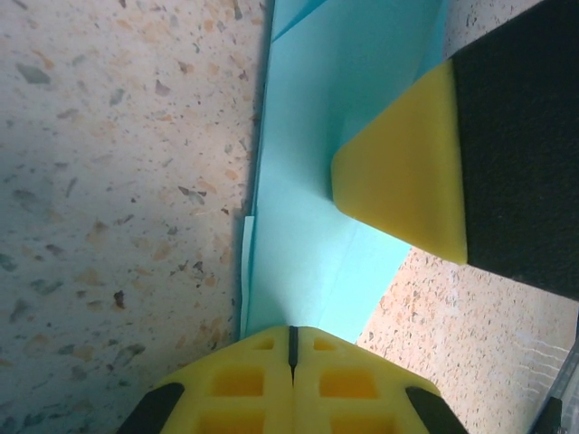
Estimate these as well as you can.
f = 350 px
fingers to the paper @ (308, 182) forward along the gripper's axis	2.4 centimeters
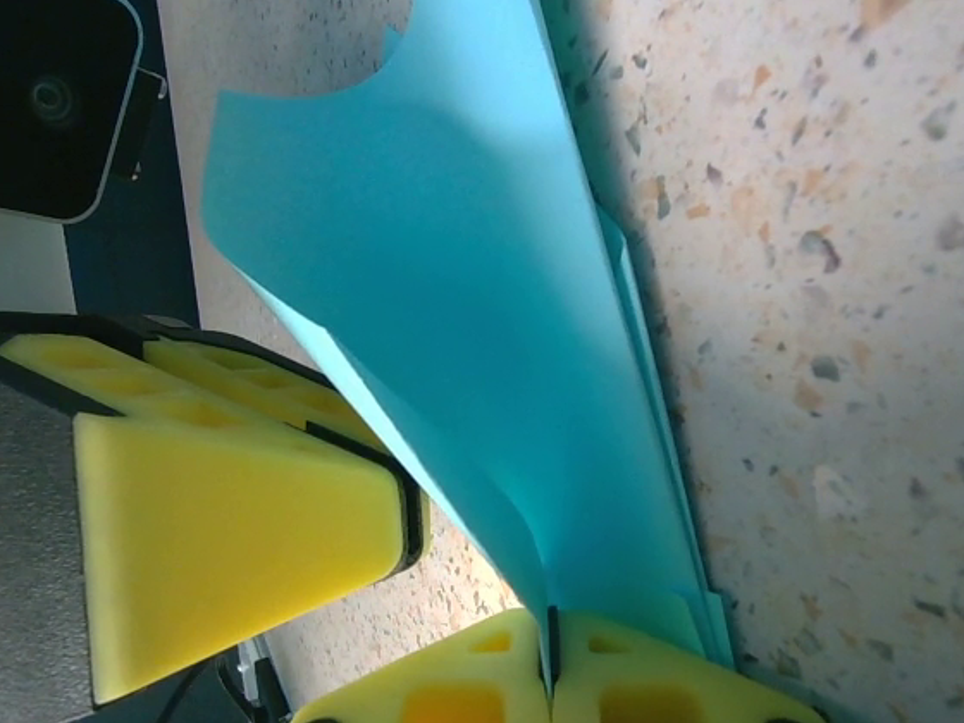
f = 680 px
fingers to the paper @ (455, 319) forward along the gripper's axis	2.8 centimeters
